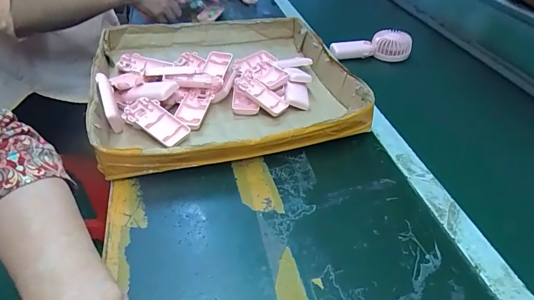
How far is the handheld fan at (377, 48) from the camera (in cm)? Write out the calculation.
Endpoints: (329, 45), (412, 45)
Actual size ~ 18.8 cm
Size in pixels = 412 - 329 = 83 px
Focal length ~ 340 px
Depth = focal length * actual size / size in pixels = 340 * 18.8 / 83 = 77.0 cm
